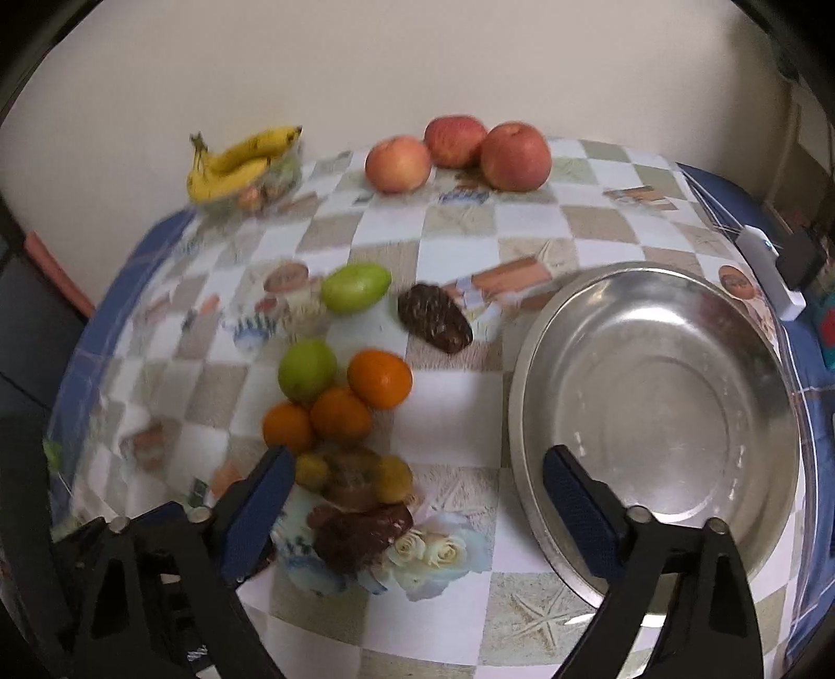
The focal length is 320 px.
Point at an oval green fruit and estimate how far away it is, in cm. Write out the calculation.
Pixel: (358, 286)
Edges: (324, 302), (388, 270)
Size in pixels = sqrt((388 - 324)**2 + (302 - 270)**2) = 72 px
Physical size ~ 5.2 cm
Depth = focal length * physical size / size in pixels = 320 * 5.2 / 72 = 23.1 cm
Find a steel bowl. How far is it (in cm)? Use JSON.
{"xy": [642, 369], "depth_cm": 17.9}
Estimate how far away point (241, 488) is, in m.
0.079
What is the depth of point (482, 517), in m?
0.159
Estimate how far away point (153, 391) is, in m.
0.256
